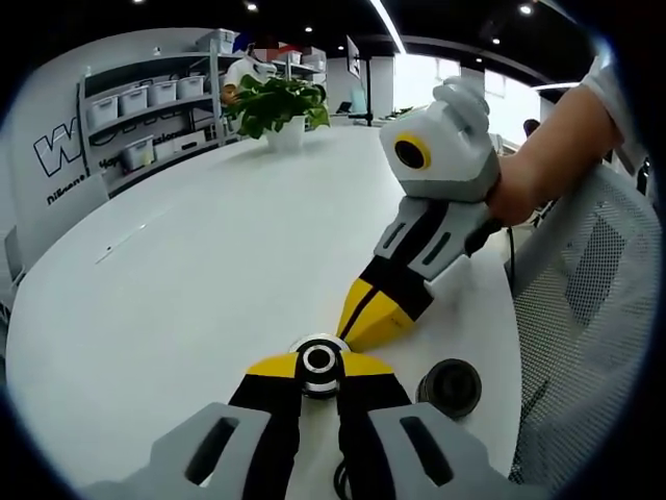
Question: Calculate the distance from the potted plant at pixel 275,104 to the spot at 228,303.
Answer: It comes to 66.1 centimeters.

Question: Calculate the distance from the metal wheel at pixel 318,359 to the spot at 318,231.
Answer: It comes to 17.3 centimeters.

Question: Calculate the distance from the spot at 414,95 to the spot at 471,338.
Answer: It comes to 552.1 centimeters.

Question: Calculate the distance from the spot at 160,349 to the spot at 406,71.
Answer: It comes to 578.9 centimeters.

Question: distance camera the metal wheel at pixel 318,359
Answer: That's 12.3 centimeters.

